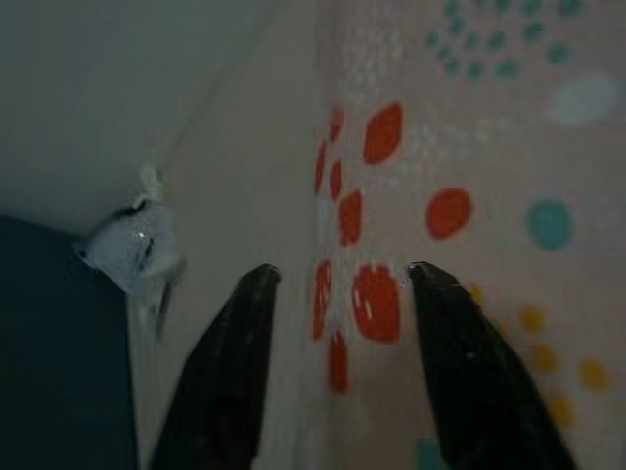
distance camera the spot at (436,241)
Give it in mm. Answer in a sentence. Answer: The camera is 142 millimeters from the spot at (436,241).
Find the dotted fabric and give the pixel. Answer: (460,196)
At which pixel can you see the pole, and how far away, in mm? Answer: The camera can't see the pole from here.
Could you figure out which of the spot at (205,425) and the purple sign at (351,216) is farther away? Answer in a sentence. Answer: I don't see a purple sign.
